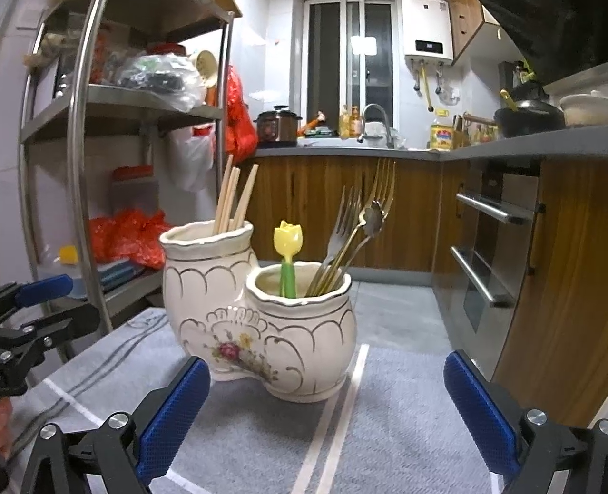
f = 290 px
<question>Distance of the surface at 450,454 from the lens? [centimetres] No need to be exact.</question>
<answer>15</answer>
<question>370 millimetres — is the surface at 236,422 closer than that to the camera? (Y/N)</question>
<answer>Y</answer>
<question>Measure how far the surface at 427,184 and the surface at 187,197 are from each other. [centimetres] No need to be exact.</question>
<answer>124</answer>
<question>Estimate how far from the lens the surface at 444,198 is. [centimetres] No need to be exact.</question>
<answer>142</answer>
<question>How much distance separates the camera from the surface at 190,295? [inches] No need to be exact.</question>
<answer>8</answer>
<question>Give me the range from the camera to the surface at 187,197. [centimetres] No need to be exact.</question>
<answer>130</answer>
